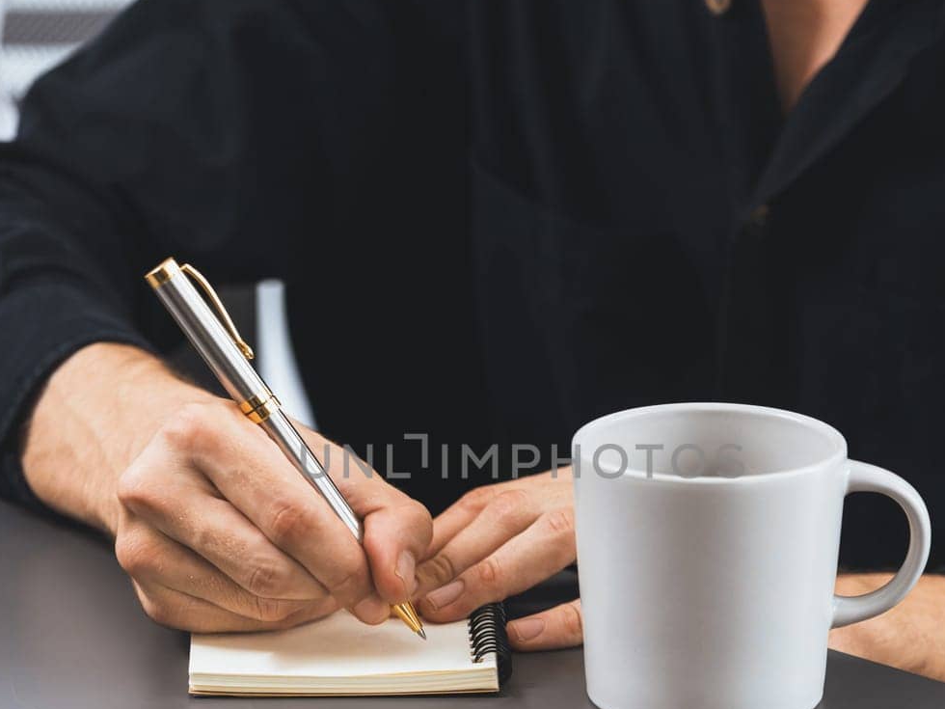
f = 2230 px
width (the silver and gold pen) (m) = 0.01
spatial distance the spiral notepad seen at [354, 659] to the pen clip seen at [220, 310] (m) = 0.12
the spiral notepad overall length (m) = 0.10
